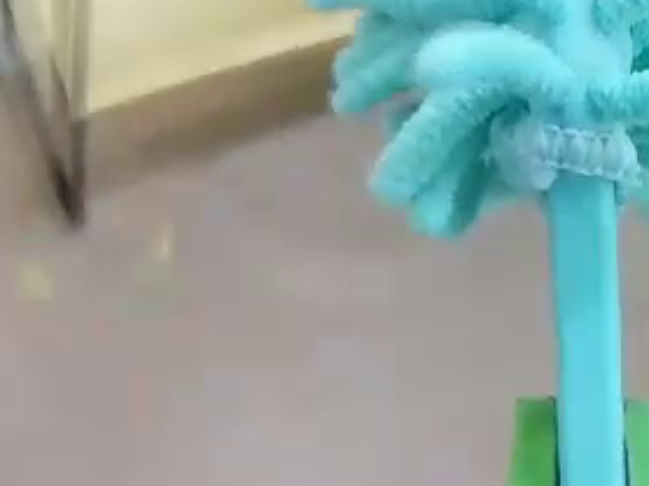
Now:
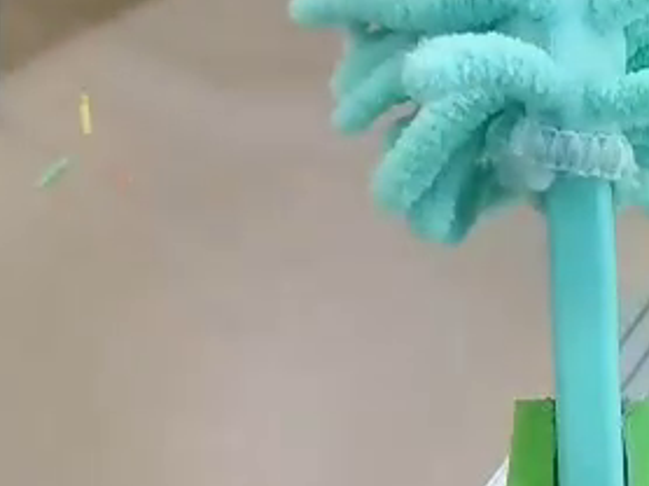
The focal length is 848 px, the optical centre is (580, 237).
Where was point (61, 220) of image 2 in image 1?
[124, 342]
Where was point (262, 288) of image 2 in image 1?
[288, 437]
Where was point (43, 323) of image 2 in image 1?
[91, 430]
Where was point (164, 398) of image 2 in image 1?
out of view
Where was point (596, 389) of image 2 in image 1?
moved
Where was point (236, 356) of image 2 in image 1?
out of view
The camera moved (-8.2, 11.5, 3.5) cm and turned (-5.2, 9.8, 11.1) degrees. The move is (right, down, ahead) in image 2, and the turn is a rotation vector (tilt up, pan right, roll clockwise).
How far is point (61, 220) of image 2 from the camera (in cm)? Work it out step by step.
Match in image 1: (124, 342)
Lens distortion: too large to triangulate
Estimated depth ≈ 48.5 cm
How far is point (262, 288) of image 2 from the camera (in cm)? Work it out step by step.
Match in image 1: (288, 437)
Lens distortion: too large to triangulate
Estimated depth ≈ 54.9 cm
